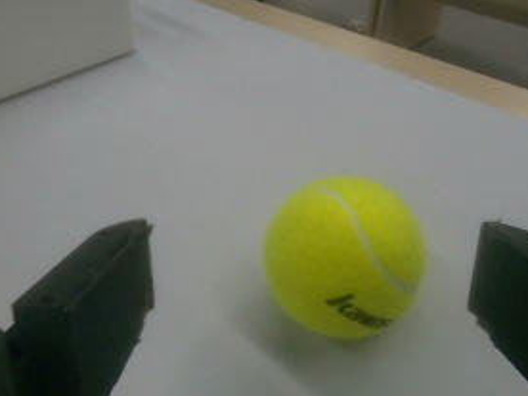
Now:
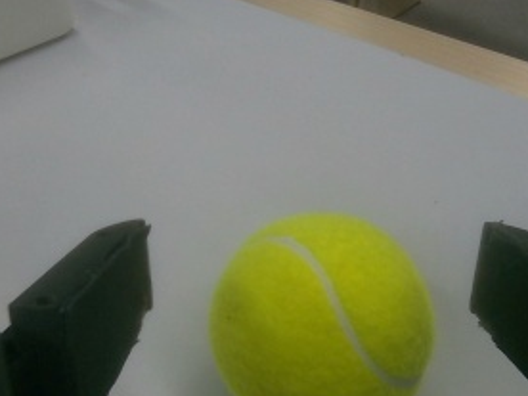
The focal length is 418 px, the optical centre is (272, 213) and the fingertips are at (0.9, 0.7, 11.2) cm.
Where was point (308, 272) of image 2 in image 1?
[338, 206]
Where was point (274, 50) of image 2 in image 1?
[303, 71]
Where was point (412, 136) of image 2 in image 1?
[418, 142]
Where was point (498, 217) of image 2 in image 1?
[496, 216]
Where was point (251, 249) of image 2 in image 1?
[297, 196]
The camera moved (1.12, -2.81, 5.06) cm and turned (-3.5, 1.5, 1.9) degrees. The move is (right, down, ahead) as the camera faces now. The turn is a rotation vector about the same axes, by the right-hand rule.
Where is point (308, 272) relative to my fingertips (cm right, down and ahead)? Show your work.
In image 1: (338, 206)
Lens distortion: small
With the camera's turn undone = (338, 206) rotated by (3.5, -1.5, -1.9) degrees = (326, 178)
Parallax in y = 178 - 272 = -94 px
Pixels from centre = 178 - 213 = -35 px
Depth = (focal length × move down - pixels from centre × move ahead) / parallax = (418 × (-2.81) - (-35) × 5.06) / (-94) = (-1174.58 - (-177.1)) / (-94) = -997.48 / (-94) = 10.6 cm
Right of the camera = (x - centre x) × depth / focal length = (308 - 272) × 10.6 / 418 = 0.9 cm
Down from the camera = (y - centre y) × depth / focal length = (272 - 213) × 10.6 / 418 = 1.5 cm
From the fingertips = (right, down, depth) - fingertips = (0.9, 1.5, 10.6) - (0.9, 0.7, 11.2) = (0.0, 0.8, -0.6) cm
Would the fingertips close on that exact spot? yes
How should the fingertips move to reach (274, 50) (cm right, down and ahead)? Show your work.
In image 1: (303, 71)
Lens distortion: small
With the camera's turn undone = (303, 71) rotated by (3.5, -1.5, -1.9) degrees = (287, 41)
Parallax in x = 287 - 274 = 13 px
Pixels from centre = 287 - 272 = 15 px
Depth = (focal length × move right - pixels from centre × move ahead) / parallax = (418 × 1.12 - 15 × 5.06) / 13 = (468.16 - 75.9) / 13 = 392.26 / 13 = 30.2 cm
Right of the camera = (x - centre x) × depth / focal length = (274 - 272) × 30.2 / 418 = 0.1 cm
Down from the camera = (y - centre y) × depth / focal length = (50 - 213) × 30.2 / 418 = -11.8 cm
From the fingertips = (right, down, depth) - fingertips = (0.1, -11.8, 30.2) - (0.9, 0.7, 11.2) = (-0.8, -12.5, 19.0) cm
Would the fingertips close on that exact spot? no
